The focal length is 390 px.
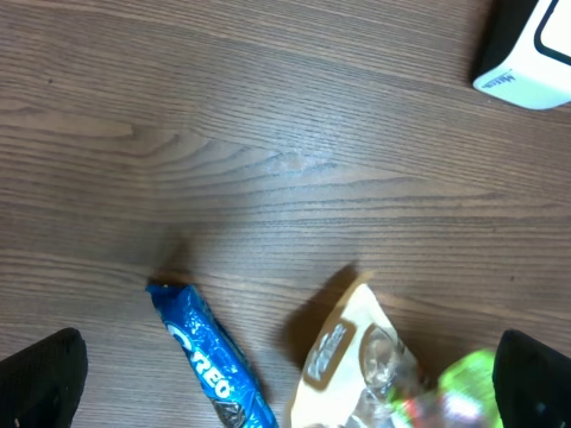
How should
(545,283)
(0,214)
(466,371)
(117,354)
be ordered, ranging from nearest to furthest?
(0,214), (117,354), (466,371), (545,283)

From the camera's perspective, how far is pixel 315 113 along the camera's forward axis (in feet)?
1.19

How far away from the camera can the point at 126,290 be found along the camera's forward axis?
0.35m

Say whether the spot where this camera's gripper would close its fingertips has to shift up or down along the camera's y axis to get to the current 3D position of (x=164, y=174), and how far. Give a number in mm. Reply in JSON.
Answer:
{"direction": "up", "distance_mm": 70}

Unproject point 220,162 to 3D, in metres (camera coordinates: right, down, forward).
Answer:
(-0.059, -0.047, 0.352)

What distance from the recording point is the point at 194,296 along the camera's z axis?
326 millimetres

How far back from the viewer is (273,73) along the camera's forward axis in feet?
1.15

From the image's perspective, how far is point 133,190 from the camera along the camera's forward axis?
343mm

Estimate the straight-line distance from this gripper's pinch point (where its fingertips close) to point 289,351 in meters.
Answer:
0.31

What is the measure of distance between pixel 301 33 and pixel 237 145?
0.385 ft

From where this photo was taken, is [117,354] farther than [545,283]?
No

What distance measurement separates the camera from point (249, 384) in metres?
0.35

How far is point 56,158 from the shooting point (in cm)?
32.9

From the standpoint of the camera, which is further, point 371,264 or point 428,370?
point 428,370

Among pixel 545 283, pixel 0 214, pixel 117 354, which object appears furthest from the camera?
pixel 545 283

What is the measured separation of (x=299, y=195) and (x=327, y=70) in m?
0.12

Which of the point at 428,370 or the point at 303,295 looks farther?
the point at 428,370

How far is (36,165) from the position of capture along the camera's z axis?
32.7cm

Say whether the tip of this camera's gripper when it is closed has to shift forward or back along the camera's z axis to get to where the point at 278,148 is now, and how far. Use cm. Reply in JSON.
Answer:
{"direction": "forward", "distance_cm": 26.5}

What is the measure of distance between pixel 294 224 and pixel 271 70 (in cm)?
14.3

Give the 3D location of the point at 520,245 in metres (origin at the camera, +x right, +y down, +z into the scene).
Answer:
(0.255, 0.034, 0.416)

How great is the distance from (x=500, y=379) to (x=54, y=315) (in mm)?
367

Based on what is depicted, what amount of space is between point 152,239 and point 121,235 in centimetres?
2.7

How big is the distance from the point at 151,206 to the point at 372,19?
0.879 feet

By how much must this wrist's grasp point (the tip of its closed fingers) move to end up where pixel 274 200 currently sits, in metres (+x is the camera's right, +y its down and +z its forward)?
(-0.009, -0.047, 0.270)

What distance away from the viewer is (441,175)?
0.39m

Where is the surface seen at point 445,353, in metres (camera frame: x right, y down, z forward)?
(0.173, 0.152, 0.416)
